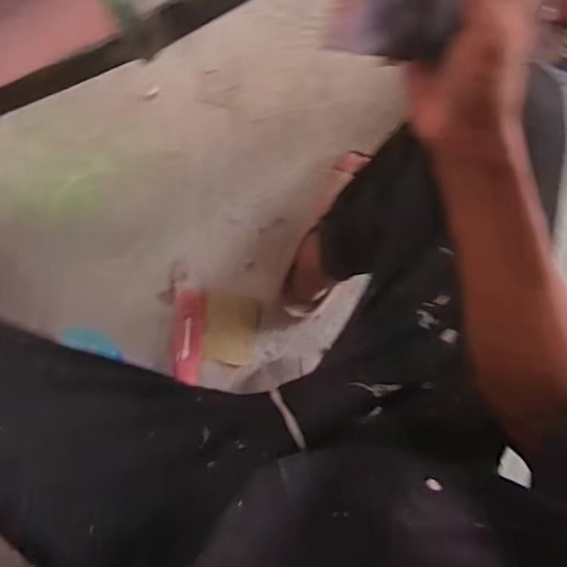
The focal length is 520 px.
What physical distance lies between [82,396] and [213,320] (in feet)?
1.480

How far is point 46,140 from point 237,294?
42.1 centimetres

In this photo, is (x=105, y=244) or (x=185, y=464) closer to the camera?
(x=185, y=464)

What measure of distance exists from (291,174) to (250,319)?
258 millimetres

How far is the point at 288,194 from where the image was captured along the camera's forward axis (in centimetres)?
89.0

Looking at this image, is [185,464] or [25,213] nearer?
[185,464]

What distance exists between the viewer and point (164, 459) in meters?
0.474

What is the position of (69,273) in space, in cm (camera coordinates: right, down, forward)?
(-37.3, -2.0, 87.9)

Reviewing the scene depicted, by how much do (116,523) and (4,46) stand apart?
38.6 cm

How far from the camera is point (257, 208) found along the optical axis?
89.0 cm

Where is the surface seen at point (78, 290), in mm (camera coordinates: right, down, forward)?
(-357, 9, 883)

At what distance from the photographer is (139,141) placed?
2.818 feet

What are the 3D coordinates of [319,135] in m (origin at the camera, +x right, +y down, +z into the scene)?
(0.060, -0.266, 0.905)

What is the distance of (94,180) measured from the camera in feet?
2.851

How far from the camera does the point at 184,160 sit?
867 millimetres

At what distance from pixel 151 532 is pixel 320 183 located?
1.944 ft

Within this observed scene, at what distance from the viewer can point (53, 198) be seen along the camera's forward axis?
0.862 meters

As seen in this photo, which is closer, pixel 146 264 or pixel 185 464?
pixel 185 464

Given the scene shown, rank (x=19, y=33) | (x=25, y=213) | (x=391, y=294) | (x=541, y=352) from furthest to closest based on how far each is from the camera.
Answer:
(x=25, y=213), (x=391, y=294), (x=541, y=352), (x=19, y=33)

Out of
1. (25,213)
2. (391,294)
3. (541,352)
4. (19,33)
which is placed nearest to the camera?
(19,33)

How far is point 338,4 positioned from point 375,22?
0.026m

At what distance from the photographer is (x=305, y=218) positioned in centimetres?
88.9

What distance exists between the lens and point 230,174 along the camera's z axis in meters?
0.882
